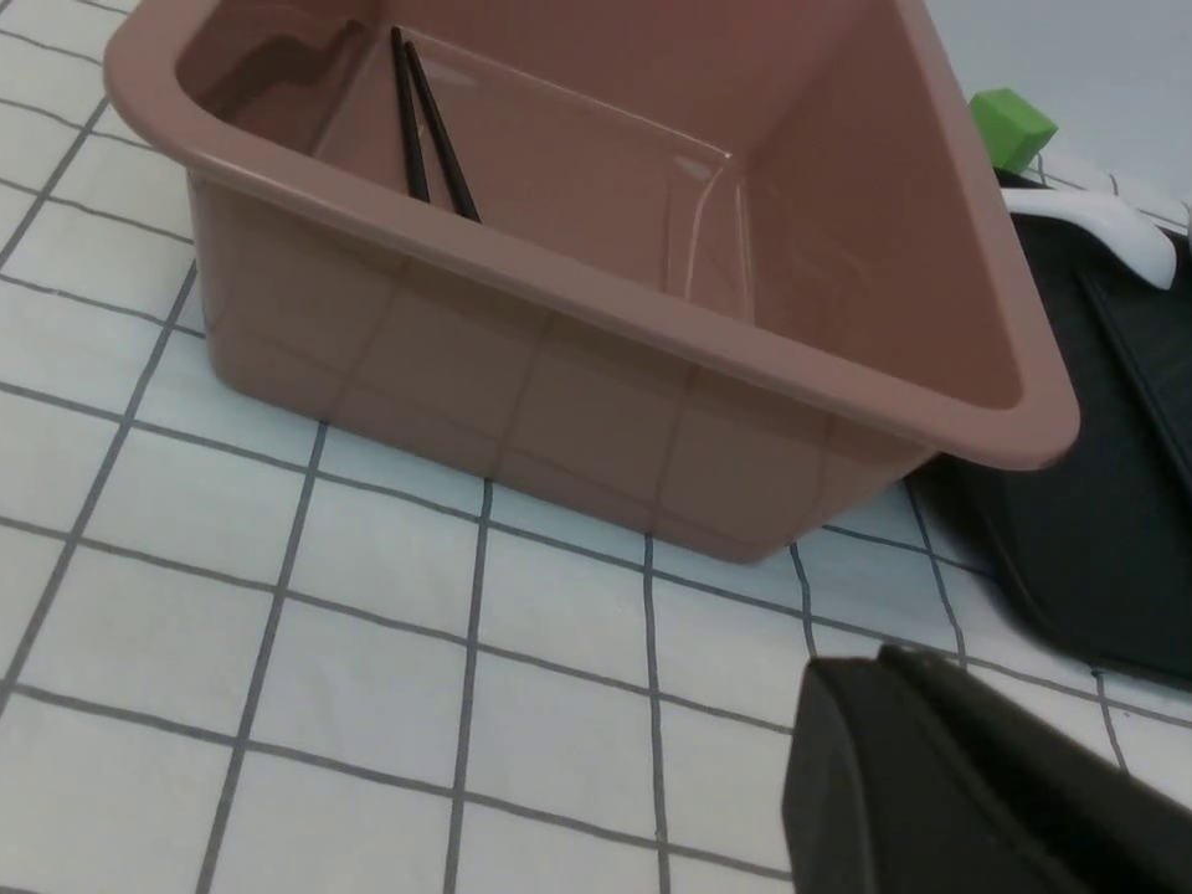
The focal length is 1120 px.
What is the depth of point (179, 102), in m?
0.22
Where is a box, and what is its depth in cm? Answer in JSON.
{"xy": [584, 371], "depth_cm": 24.9}
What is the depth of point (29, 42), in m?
0.38
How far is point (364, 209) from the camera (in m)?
0.22
